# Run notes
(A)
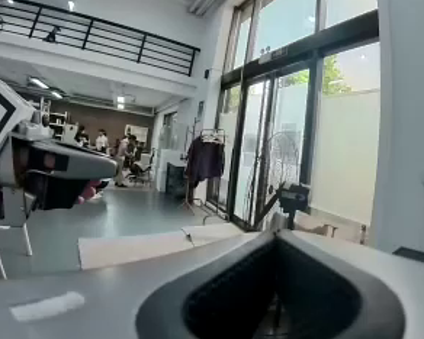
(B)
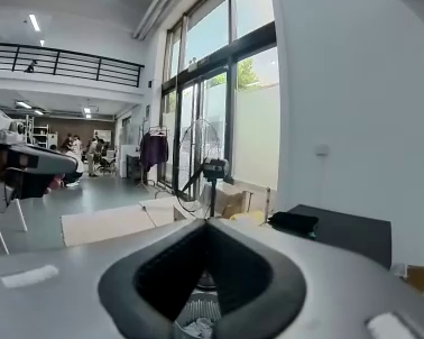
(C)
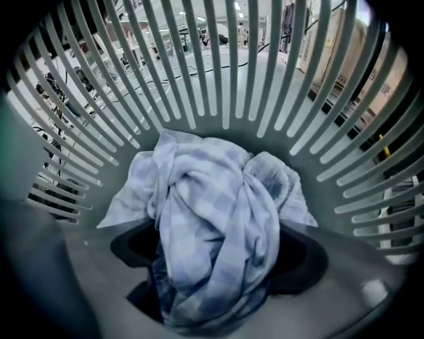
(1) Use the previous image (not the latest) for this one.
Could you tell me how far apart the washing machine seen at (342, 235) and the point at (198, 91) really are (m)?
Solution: About 2.93m, straight-line.
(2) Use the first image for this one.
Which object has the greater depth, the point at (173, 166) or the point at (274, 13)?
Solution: That's the point at (173, 166).
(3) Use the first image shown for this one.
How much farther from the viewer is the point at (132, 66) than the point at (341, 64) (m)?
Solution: 2.73m behind.
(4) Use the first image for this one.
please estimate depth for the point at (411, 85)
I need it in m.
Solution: Somewhere near 0.96m.
